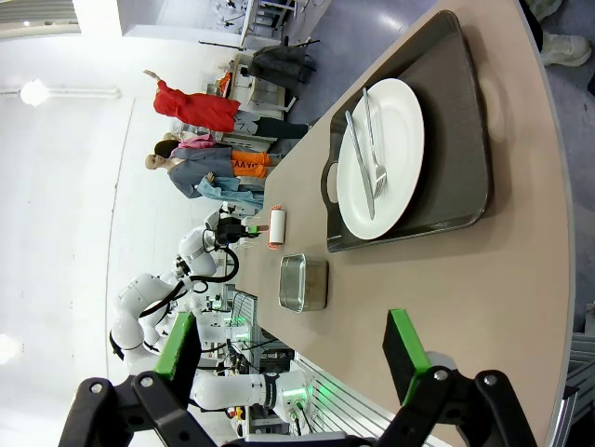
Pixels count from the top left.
distance from pixel (500, 397) to pixel (477, 252)? Answer in centimeters.
27.7
How far from the camera would you say pixel (142, 83) is? Answer in centimeters.
437.8
Report the depth value at pixel (51, 289). Answer in centimeters.
385.9
Seen from the camera, which is farther off, pixel (477, 252) or pixel (500, 397)?
pixel (477, 252)
i need the depth for pixel (363, 343)
Answer in centimeters.
53.6
Need depth of pixel (166, 209) from the camera. Answer in centimeters.
453.1
Tell me the distance from the viewpoint to pixel (484, 277). Answer in centimeters.
31.9
Estimate, in the real 3D scene, the distance from pixel (363, 343) to pixel (166, 209). Answer in centimeters.
447.9
